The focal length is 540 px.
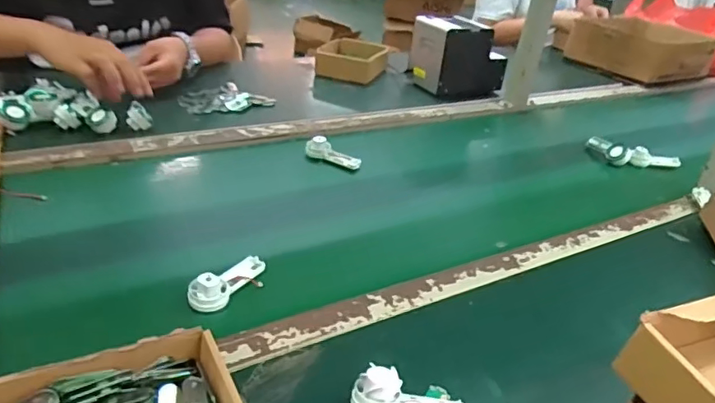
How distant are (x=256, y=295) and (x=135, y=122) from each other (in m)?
0.426

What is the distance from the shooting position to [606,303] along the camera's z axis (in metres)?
0.622

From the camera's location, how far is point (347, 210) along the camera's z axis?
802mm

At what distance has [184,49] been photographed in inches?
40.44

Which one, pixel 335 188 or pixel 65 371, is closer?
pixel 65 371

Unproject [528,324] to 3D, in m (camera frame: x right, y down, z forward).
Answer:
(0.179, 0.128, 0.568)

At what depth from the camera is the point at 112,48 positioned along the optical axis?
0.814 m

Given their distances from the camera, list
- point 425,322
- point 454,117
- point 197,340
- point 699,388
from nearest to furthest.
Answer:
point 699,388 < point 197,340 < point 425,322 < point 454,117

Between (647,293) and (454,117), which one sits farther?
(454,117)

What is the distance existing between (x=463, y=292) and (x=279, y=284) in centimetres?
20.3

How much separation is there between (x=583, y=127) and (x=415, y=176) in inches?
22.57

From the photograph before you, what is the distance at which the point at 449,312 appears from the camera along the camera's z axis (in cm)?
57.2

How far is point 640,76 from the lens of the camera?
1.411 m

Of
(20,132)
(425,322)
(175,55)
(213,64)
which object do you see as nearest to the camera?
(425,322)

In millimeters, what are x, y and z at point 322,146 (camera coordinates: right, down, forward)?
(-56, -87, 864)

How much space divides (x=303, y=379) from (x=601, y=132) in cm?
110.6

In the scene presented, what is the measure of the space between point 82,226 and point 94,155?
17.9cm

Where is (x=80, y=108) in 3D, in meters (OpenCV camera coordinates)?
(-0.427, -0.142, 0.836)

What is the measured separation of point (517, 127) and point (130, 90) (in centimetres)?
75.2

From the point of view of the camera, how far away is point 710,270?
689 millimetres

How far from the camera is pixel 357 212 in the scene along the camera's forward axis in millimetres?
810

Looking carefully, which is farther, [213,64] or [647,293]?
[213,64]

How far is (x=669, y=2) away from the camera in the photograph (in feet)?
5.958
